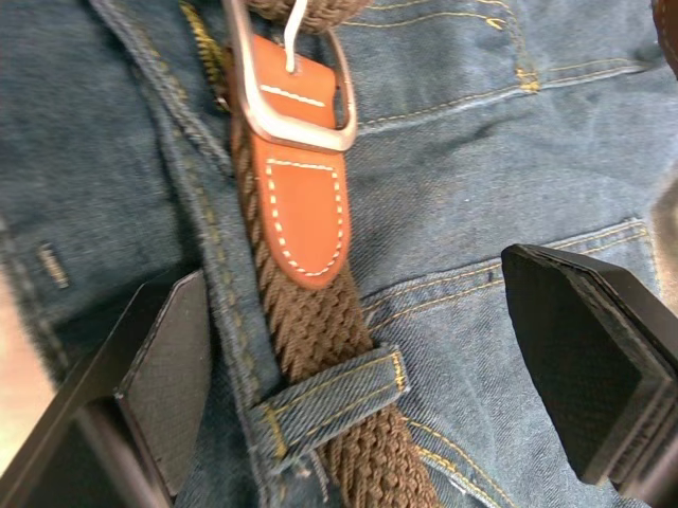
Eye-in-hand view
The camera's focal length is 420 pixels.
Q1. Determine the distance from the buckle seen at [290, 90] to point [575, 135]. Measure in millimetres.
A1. I get 163 millimetres.

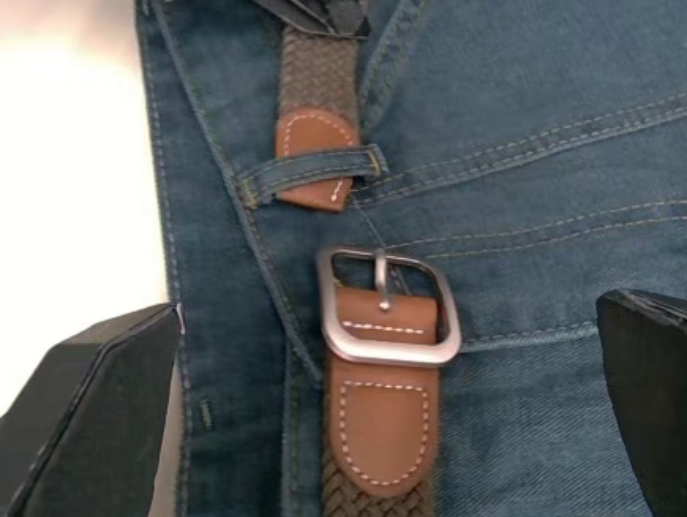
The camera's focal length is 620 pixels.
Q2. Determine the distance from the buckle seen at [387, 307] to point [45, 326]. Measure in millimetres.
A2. I get 109 millimetres.

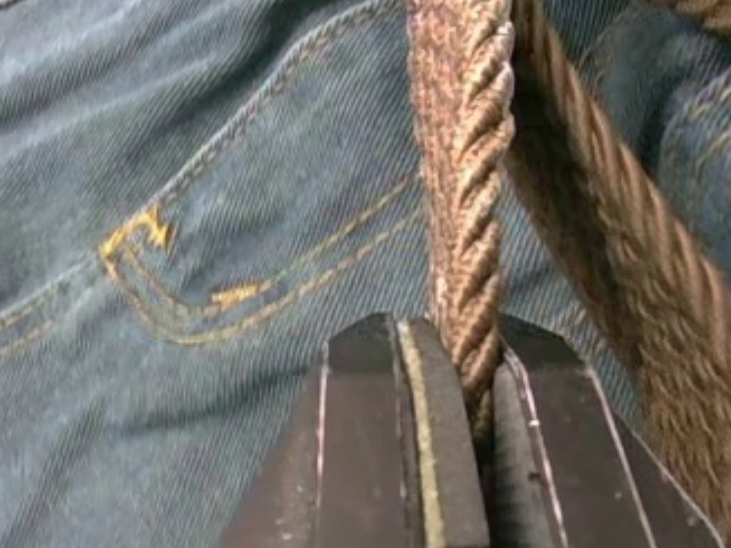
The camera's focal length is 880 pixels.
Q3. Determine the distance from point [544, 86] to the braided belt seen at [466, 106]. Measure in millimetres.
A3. I get 17 millimetres.

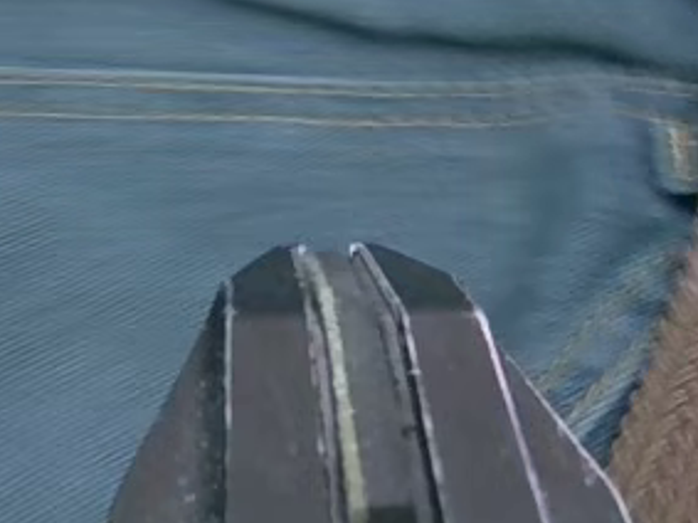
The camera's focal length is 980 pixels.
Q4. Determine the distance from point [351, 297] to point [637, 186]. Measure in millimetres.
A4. I get 115 millimetres.

